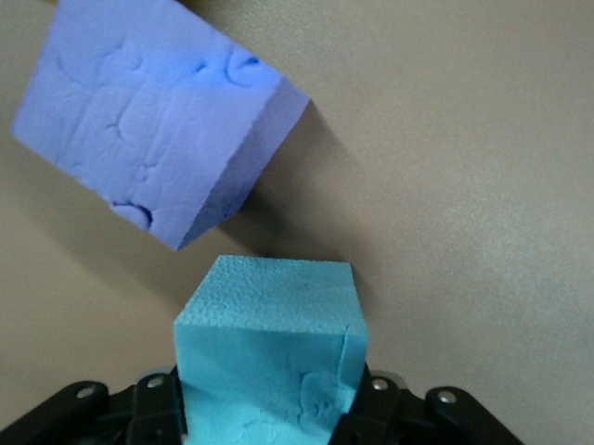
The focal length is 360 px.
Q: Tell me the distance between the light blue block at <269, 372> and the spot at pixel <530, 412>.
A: 13.9 centimeters
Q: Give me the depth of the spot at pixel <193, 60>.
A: 9.4 centimeters
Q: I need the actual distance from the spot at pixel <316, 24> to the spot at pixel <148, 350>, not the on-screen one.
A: 17.9 centimeters
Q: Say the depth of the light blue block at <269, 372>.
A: 11.2 centimeters
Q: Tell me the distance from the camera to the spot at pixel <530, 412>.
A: 17.0 centimeters
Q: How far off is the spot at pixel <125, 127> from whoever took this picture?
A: 10.1 centimeters
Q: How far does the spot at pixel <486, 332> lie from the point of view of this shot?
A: 16.3 centimeters
